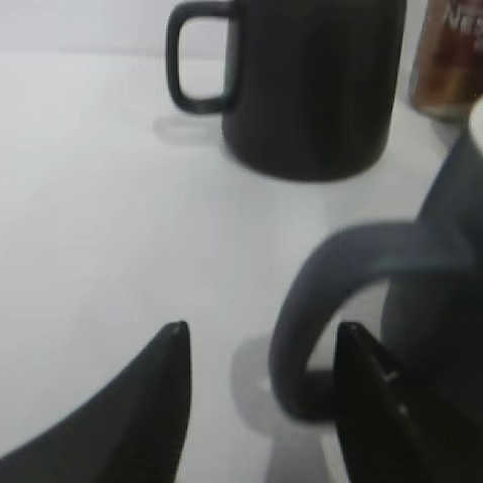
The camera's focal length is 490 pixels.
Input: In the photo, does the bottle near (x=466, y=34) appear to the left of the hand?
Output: no
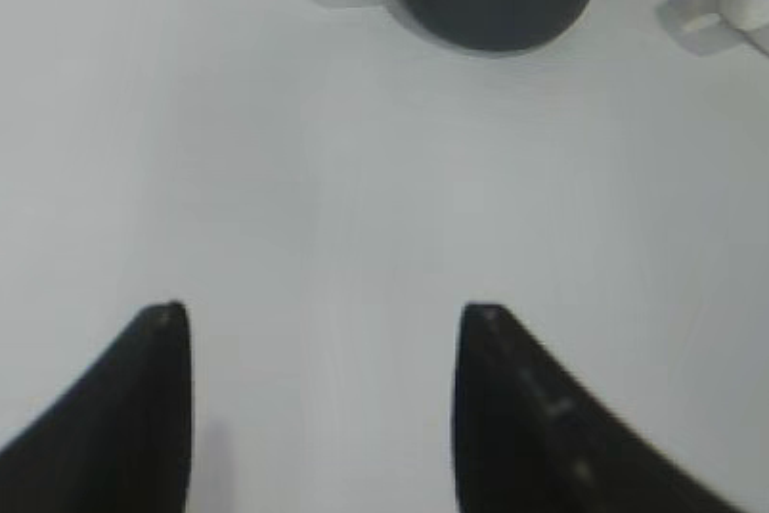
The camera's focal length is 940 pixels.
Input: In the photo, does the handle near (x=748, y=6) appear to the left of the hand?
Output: no
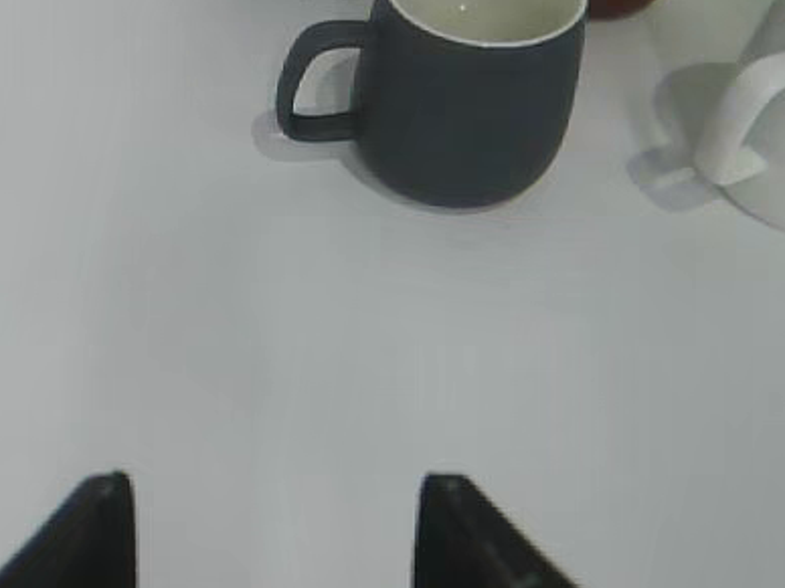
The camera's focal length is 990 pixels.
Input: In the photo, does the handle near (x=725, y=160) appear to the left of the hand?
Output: no
